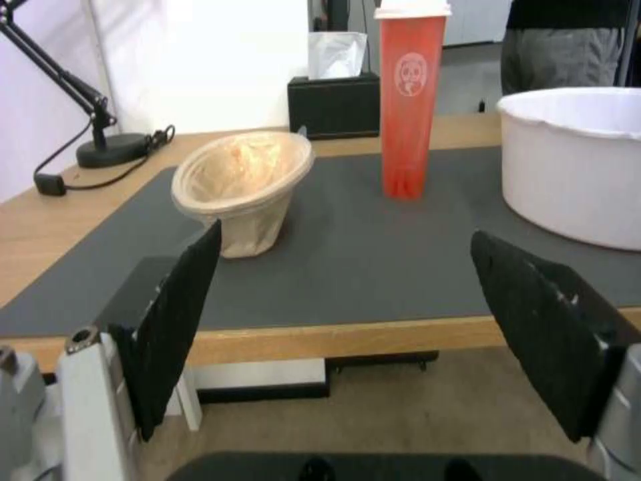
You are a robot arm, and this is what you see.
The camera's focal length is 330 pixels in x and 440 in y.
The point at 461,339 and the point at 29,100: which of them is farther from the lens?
The point at 29,100
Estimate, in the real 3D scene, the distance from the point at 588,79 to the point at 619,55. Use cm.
~8.7 centimetres
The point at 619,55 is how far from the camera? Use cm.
~96.1 centimetres
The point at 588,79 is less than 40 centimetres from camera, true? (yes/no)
No
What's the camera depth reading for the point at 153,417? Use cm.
~8.5 centimetres
